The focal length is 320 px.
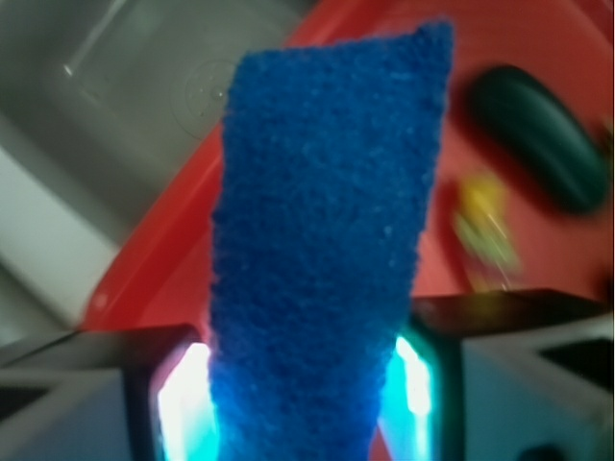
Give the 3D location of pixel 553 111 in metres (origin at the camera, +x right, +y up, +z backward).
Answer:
(0.111, 0.052, -0.124)

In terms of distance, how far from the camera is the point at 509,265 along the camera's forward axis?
137 millimetres

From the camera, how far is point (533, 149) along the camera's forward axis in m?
0.127

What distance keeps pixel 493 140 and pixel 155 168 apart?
0.522 ft

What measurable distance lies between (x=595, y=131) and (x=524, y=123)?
0.042 m

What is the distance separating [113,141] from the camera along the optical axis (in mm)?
157

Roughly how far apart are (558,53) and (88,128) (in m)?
0.230

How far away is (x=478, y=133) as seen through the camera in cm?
13.5

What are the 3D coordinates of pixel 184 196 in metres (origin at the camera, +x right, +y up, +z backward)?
(-0.044, 0.016, -0.129)

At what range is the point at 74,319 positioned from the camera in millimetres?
153

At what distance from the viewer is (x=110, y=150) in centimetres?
15.7

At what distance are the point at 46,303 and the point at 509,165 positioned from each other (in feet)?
0.765

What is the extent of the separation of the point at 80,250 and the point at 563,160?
0.226 metres

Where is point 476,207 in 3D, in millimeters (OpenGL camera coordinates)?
(81, 12, -137)

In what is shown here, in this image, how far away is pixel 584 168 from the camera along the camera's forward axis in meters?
0.124

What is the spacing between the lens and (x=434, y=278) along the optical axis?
14.0 centimetres

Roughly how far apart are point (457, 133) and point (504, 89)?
0.025 meters

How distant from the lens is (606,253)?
133 mm
